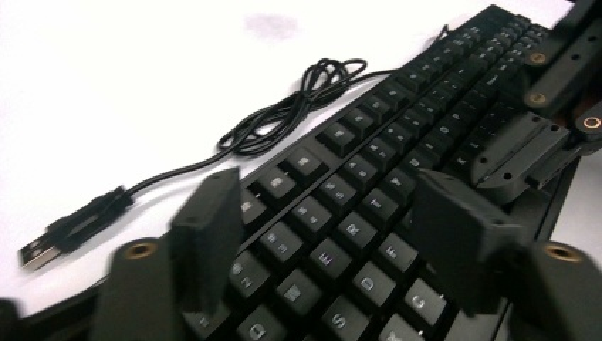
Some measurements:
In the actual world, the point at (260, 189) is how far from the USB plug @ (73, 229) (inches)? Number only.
3.2
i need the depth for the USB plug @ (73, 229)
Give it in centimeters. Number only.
13.0
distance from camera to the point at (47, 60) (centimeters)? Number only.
20.6
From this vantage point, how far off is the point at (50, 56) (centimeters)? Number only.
20.9
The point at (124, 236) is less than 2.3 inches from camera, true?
no
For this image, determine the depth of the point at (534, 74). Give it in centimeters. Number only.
15.4
